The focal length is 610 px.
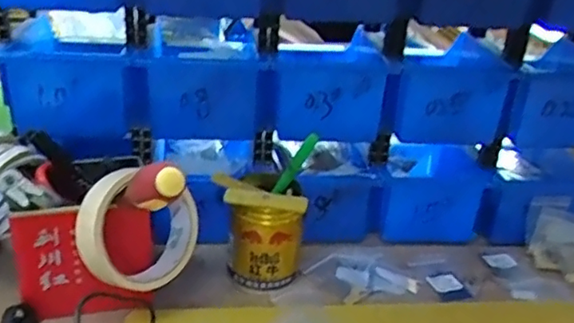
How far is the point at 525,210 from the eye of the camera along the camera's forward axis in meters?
0.608

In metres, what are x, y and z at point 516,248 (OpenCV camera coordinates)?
(0.232, 0.088, 0.621)

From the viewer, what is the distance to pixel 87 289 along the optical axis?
0.479 meters

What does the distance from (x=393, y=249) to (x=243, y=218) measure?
0.590ft

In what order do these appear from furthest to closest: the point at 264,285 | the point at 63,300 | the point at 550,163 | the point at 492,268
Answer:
the point at 550,163, the point at 492,268, the point at 264,285, the point at 63,300

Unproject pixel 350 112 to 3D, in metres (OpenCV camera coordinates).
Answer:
(0.057, -0.045, 0.553)

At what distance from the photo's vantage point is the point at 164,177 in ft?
1.246

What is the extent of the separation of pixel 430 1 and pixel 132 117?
0.341 meters

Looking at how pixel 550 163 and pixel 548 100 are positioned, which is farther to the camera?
pixel 550 163

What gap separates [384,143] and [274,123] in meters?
0.112

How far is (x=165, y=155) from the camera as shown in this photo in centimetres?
68.5

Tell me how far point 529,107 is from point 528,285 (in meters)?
0.167

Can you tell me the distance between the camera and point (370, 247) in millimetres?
607

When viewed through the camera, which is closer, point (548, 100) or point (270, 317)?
point (270, 317)

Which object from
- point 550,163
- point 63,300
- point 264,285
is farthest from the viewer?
point 550,163

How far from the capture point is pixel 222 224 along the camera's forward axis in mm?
580

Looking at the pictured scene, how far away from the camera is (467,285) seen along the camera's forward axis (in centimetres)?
57.4

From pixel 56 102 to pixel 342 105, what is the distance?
0.817ft

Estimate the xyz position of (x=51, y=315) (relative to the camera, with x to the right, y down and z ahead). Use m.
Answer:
(-0.185, 0.121, 0.481)

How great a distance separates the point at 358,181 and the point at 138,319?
0.228 m

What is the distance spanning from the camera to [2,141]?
48.0cm

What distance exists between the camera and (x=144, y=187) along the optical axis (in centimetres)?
38.4

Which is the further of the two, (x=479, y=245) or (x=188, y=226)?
(x=479, y=245)
